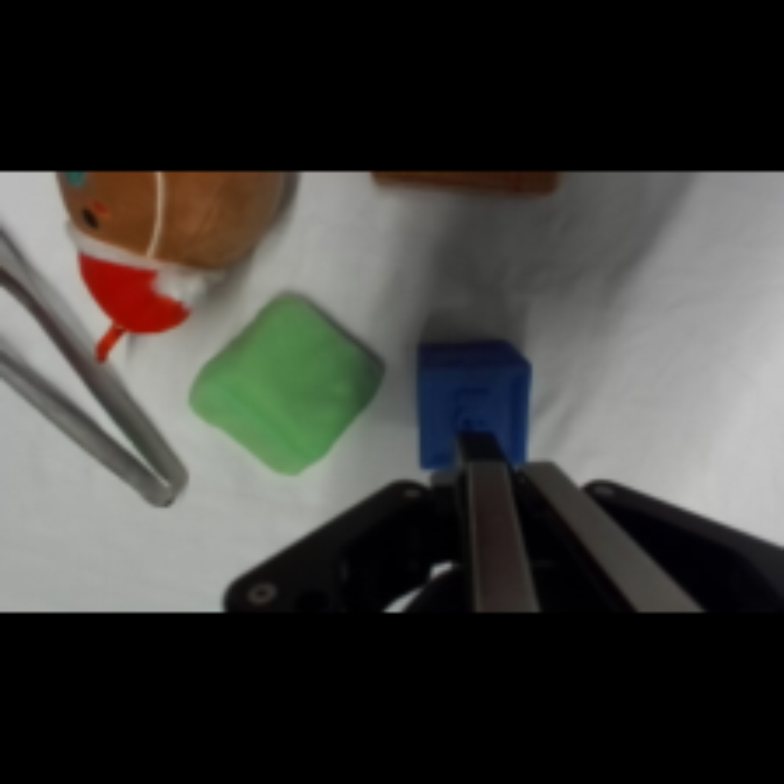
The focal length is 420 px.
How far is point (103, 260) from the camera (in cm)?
18.5
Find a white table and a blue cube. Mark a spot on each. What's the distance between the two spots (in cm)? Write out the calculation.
White table: pixel (701, 351), depth ≈ 25.3 cm
Blue cube: pixel (474, 400), depth ≈ 21.4 cm
Offset across the image ≈ 14.7 cm
Depth offset = 25.3 - 21.4 = 3.9 cm
Total distance = √(offset across the image² + depth offset²) = √(14.7² + 3.9²) = 15.2 cm
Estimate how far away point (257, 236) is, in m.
0.21
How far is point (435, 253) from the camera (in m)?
0.24
